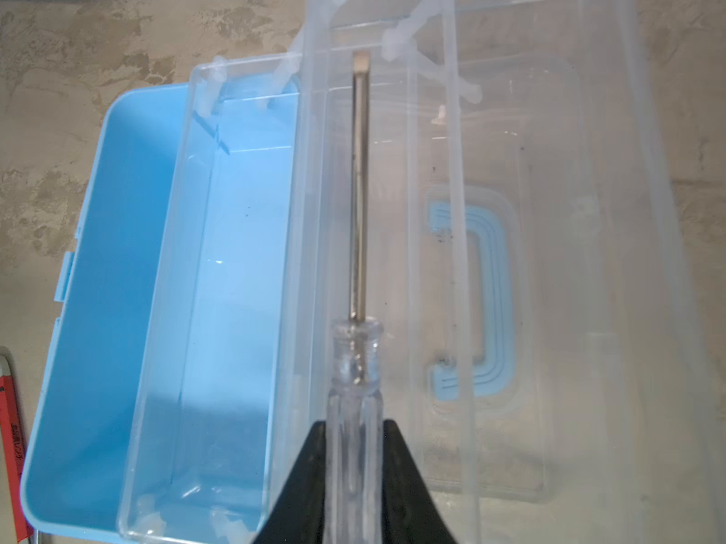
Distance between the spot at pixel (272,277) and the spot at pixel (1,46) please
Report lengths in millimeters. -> 490 mm
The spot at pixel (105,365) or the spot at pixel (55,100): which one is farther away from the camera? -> the spot at pixel (55,100)
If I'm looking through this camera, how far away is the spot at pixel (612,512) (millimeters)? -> 189 mm
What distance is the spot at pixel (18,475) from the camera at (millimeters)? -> 241 mm
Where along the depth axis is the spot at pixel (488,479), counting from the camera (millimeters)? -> 201 mm
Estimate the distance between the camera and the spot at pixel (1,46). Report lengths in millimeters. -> 375 mm
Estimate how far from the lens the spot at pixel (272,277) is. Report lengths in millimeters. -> 250 mm
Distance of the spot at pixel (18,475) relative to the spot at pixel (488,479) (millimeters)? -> 362 mm
